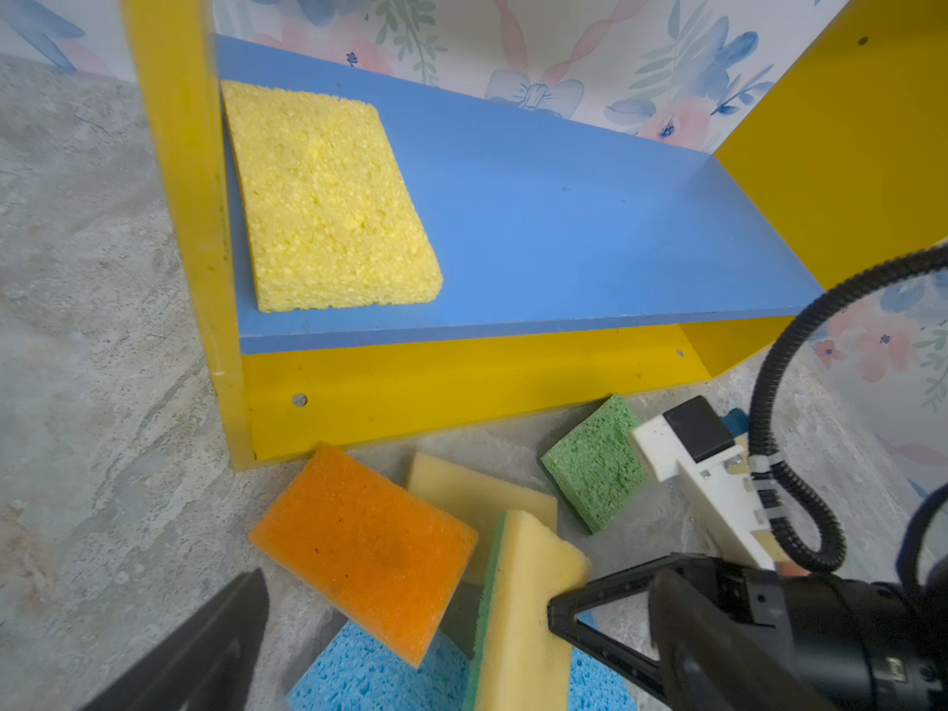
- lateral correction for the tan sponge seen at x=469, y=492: right
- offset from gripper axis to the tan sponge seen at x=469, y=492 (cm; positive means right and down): [1, 12]
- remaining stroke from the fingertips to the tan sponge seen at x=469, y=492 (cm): 16
